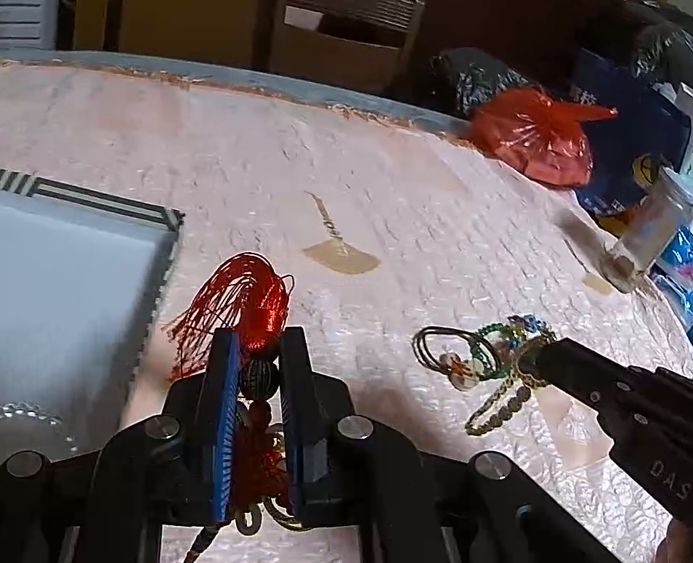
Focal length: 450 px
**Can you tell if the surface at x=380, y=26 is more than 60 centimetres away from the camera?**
yes

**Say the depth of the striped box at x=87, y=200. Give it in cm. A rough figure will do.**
approx. 29 centimetres

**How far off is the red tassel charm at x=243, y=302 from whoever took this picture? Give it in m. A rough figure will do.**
approx. 0.14 metres

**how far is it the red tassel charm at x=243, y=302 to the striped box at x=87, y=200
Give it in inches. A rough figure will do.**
approx. 9 inches

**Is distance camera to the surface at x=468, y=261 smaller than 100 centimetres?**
yes

